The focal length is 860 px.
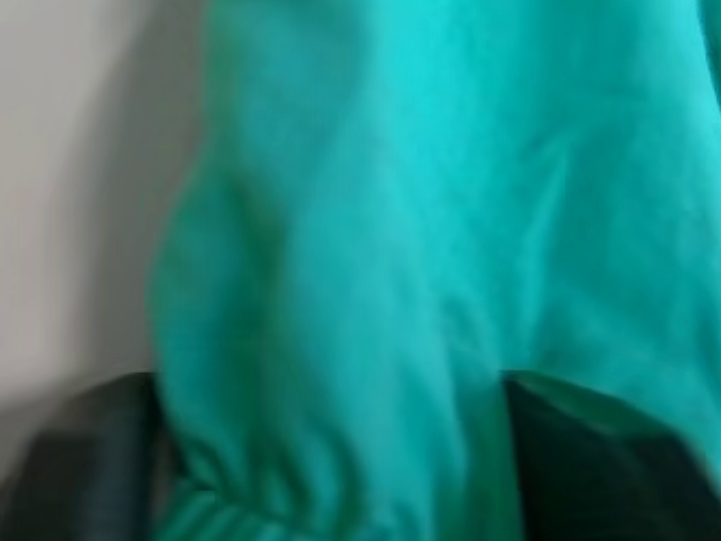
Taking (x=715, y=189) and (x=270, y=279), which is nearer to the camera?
(x=270, y=279)

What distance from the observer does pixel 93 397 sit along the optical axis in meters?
0.08

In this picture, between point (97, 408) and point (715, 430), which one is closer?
point (97, 408)

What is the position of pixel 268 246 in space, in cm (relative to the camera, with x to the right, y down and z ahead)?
(-0.9, -0.2, 8.5)

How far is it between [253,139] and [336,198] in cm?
1.1

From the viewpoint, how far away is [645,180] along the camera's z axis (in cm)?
11.5

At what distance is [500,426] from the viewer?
0.09m

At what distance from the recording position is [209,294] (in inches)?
3.33

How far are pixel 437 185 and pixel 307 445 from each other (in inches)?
1.56

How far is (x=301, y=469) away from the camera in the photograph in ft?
0.26

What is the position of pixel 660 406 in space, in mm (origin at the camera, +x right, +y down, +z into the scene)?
(35, 16, 102)

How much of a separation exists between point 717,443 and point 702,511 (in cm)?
3.6

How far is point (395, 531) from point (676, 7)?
0.09 meters

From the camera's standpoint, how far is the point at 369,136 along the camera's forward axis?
93 mm

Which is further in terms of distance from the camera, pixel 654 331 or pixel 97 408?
pixel 654 331

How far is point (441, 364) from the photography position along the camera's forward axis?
91mm

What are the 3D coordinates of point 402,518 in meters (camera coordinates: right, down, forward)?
(0.004, 0.023, 0.079)

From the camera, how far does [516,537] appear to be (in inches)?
3.30

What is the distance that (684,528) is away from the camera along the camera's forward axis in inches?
2.68

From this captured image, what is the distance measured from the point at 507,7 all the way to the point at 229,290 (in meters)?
0.06

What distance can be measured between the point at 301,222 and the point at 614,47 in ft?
0.20
